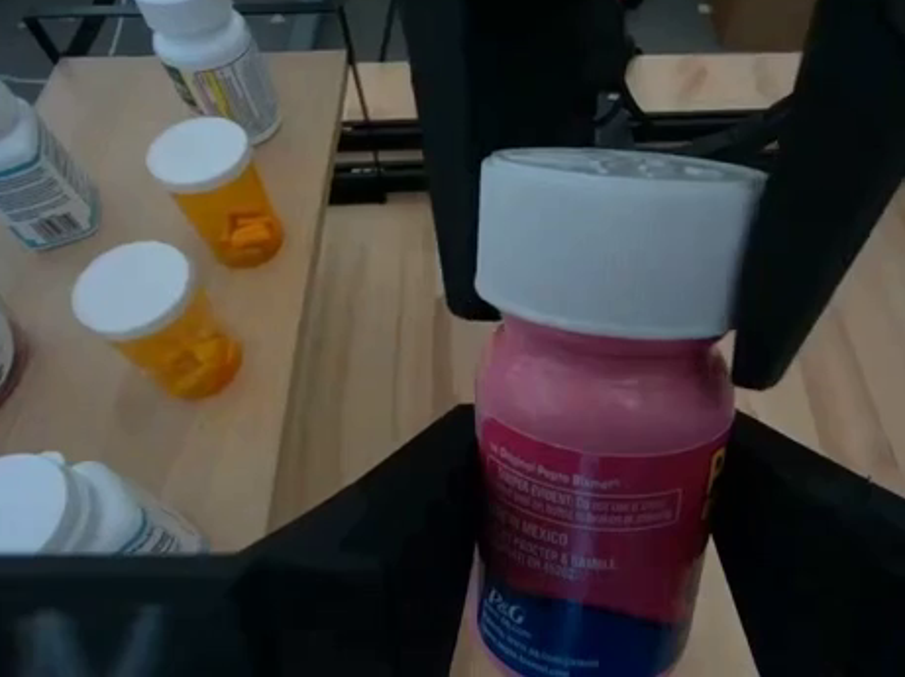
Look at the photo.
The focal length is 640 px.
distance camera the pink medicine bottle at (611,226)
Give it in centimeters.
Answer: 7.3cm
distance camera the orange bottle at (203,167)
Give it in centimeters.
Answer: 28.8cm
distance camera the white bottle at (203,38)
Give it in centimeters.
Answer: 33.0cm
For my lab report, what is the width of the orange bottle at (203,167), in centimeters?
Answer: 4.0cm
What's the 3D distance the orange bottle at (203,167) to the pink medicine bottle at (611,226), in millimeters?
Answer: 276mm
